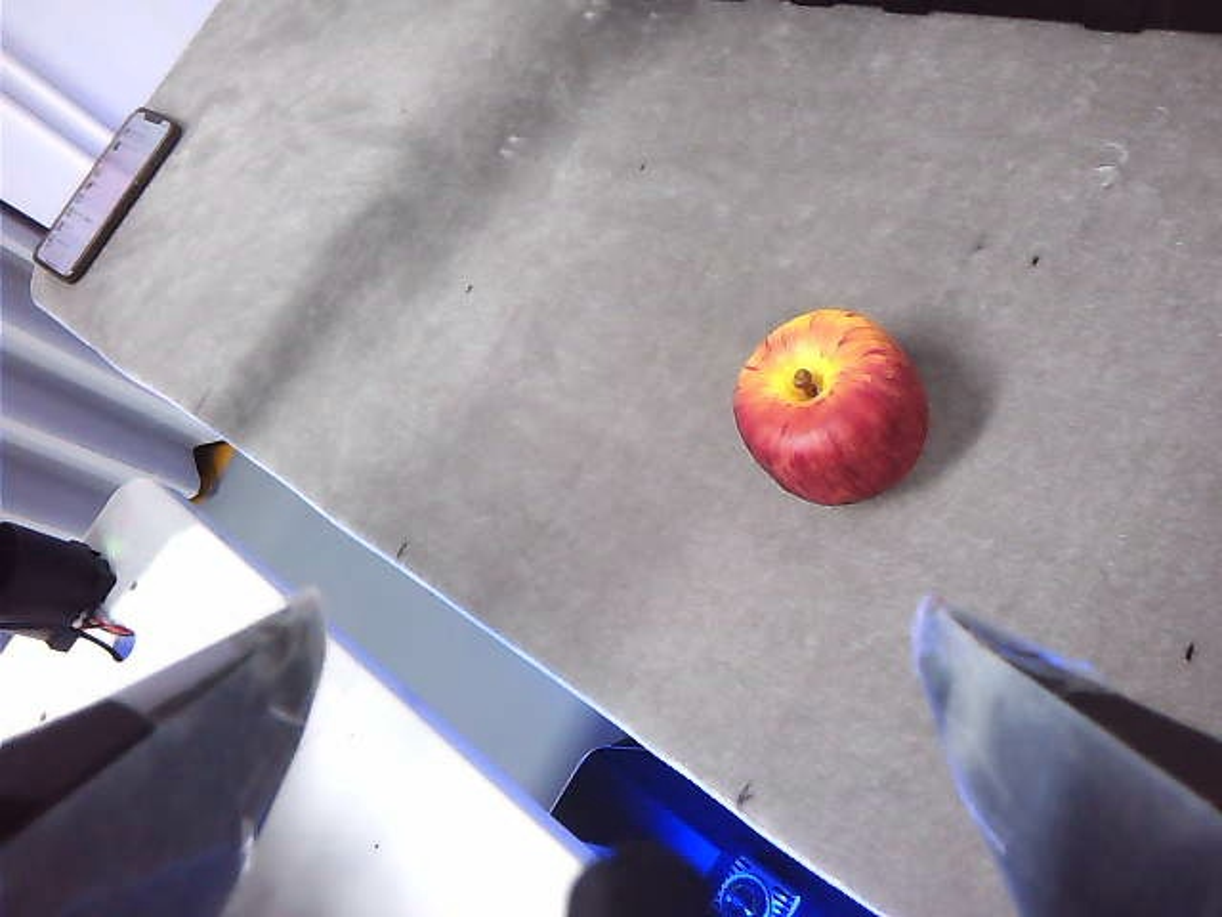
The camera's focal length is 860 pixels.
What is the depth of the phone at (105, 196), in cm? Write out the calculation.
Physical span ≈ 16.2 cm
Opposite edges: (52, 272), (162, 116)
Apparent span = √((162 − 52)² + (272 − 116)²) = 191 px
Distance = focal length × physical span / apparent span = 860 × 16.2 / 191 = 72.9 cm
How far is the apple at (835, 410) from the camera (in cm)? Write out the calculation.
Physical span ≈ 7.5 cm
Opposite edges: (764, 339), (903, 478)
Apparent span = √((903 − 764)² + (478 − 339)²) = 197 px
Distance = focal length × physical span / apparent span = 860 × 7.5 / 197 = 32.7 cm
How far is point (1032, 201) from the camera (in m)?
0.375
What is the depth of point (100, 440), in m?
1.537
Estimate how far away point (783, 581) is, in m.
0.360
